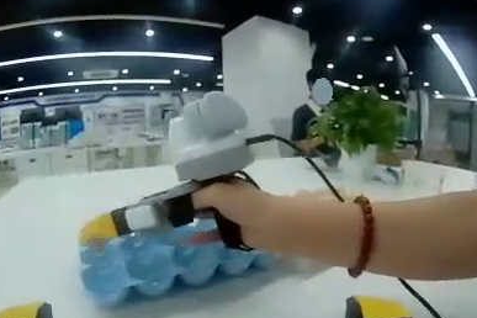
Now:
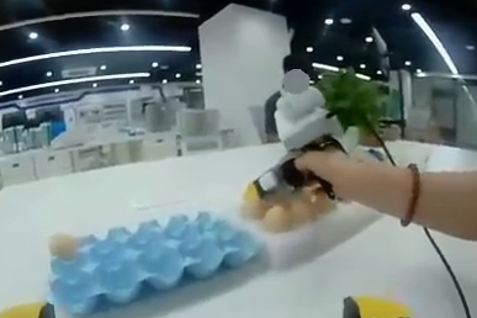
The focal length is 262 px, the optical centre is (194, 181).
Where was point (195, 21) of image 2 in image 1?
[219, 31]
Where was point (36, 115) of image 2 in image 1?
[55, 113]
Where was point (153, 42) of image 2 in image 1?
[176, 49]
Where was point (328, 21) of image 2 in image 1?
[350, 38]
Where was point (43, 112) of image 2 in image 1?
[63, 111]
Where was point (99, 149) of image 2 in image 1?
[115, 152]
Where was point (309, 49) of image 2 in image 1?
[330, 66]
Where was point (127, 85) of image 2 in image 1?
[147, 91]
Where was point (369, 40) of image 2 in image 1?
[389, 59]
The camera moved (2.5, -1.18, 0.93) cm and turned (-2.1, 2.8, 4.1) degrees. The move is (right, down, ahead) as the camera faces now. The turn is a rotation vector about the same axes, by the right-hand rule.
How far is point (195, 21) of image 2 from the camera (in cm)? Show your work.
In image 1: (219, 31)
Lens distortion: too large to triangulate
Estimated depth: about 416.8 cm
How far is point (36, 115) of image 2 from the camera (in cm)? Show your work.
In image 1: (55, 113)
Lens distortion: too large to triangulate
Estimated depth: about 465.9 cm
